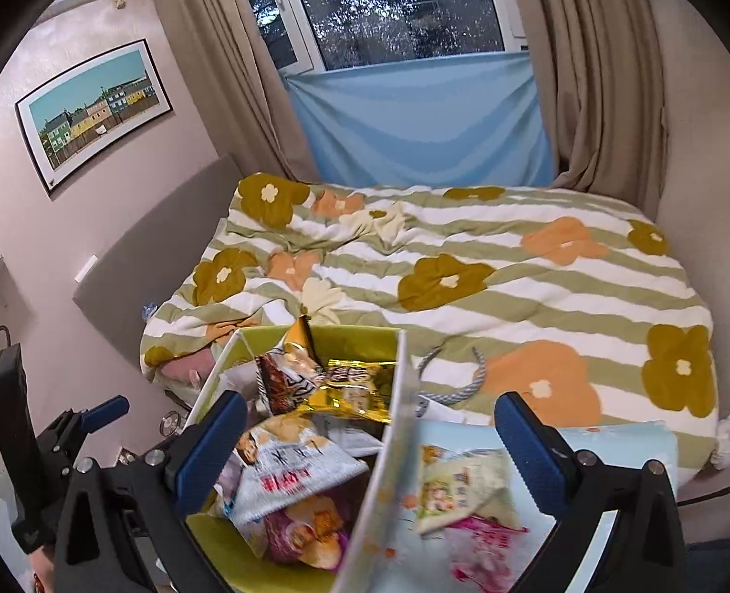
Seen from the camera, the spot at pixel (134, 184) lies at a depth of 36.6 inches.
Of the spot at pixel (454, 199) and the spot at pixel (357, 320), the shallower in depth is the spot at pixel (357, 320).
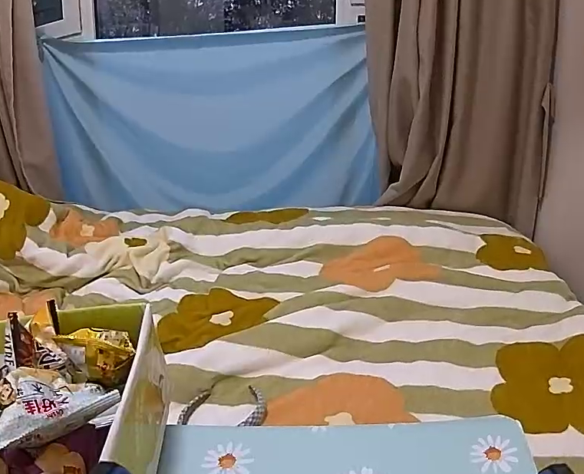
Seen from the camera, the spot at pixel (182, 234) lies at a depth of 50.5 inches.
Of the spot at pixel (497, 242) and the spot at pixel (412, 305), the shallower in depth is the spot at pixel (412, 305).
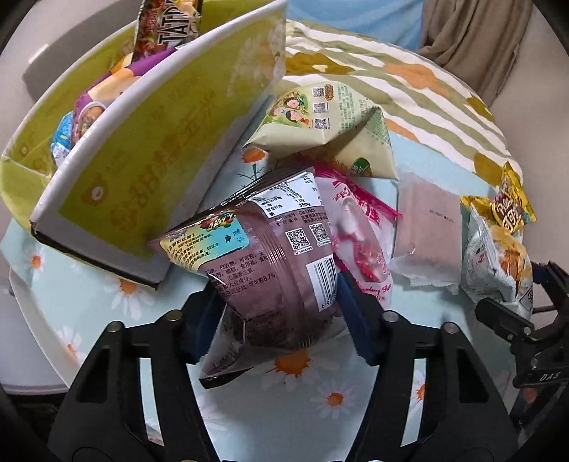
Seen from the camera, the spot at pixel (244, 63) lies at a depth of 5.7 inches.
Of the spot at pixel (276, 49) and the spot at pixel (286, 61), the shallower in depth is the spot at pixel (276, 49).
